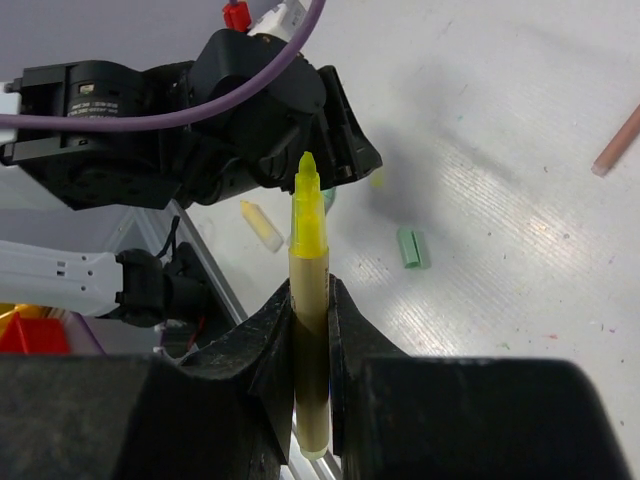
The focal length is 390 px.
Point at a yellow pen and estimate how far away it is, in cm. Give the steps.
Pixel: (310, 247)
Endpoints: (292, 306), (328, 306)
Apparent span = 328 - 292 = 36 px
True span ~ 1.0 cm
Depth = focal length * true span / apparent span = 390 * 1.0 / 36 = 10.8 cm
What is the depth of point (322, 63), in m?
0.545
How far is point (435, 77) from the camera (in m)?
0.440
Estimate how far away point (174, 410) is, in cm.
4.0
